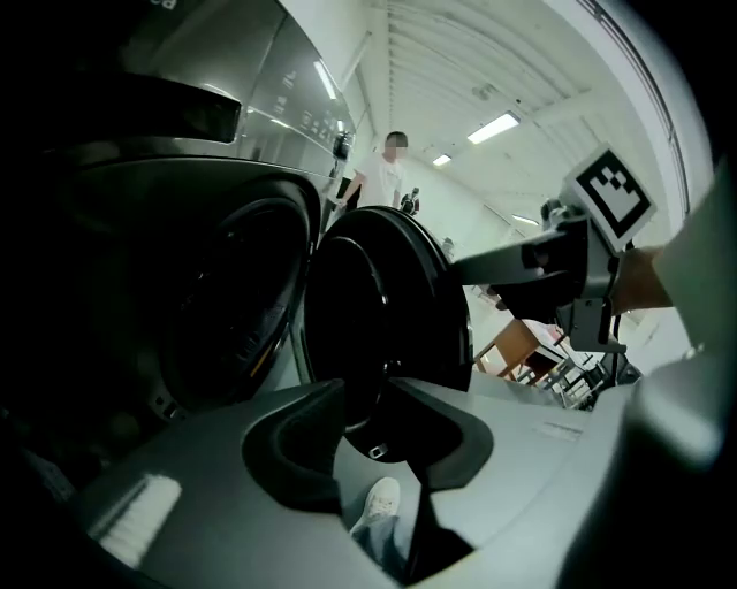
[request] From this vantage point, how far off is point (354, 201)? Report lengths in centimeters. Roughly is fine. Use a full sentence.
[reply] Measured from the camera, point (354, 201) is 169cm away.
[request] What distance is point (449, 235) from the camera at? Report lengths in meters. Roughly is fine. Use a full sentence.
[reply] Point (449, 235) appears at a camera distance of 5.77m.
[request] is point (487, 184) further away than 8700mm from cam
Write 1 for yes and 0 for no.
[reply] 0
